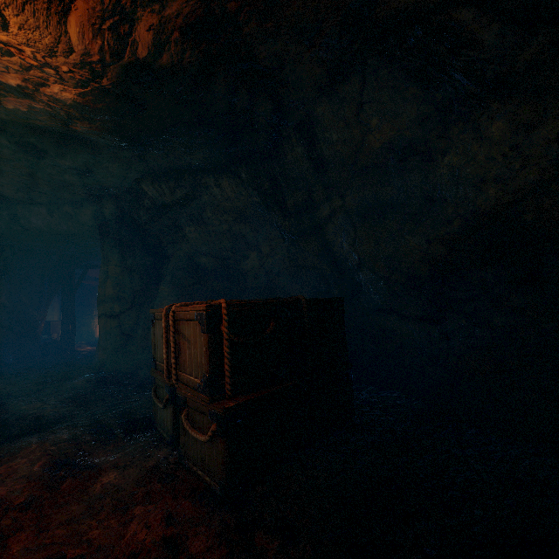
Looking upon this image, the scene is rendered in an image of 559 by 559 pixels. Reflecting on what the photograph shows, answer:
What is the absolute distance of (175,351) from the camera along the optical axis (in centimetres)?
321

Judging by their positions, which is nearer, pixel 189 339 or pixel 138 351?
pixel 189 339

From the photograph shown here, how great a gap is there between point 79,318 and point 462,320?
21.4m

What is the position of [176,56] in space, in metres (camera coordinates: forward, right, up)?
(3.58, -1.31, 2.86)

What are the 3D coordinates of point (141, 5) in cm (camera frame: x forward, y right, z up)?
(300, -148, 294)

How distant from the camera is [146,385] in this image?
6.62 meters

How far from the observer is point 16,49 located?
9.59 feet

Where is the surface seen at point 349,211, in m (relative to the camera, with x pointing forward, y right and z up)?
(6.07, 1.53, 1.47)

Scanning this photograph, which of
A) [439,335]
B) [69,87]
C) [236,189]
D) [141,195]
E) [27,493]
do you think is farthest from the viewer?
[141,195]

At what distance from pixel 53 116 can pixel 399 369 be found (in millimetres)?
6900

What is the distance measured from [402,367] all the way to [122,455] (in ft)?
14.2

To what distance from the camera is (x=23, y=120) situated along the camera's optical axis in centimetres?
462

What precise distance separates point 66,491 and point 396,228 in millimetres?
5566

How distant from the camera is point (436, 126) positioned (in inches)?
158

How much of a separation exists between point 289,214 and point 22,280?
39.5ft

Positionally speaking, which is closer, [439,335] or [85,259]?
[439,335]

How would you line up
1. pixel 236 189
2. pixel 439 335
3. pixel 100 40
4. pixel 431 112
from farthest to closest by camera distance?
pixel 236 189, pixel 439 335, pixel 431 112, pixel 100 40

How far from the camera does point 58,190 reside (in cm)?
776

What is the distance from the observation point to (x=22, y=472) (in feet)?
9.46

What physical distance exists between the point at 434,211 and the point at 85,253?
13.7m

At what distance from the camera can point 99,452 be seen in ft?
10.9

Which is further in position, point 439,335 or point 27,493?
point 439,335

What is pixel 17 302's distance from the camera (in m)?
11.4
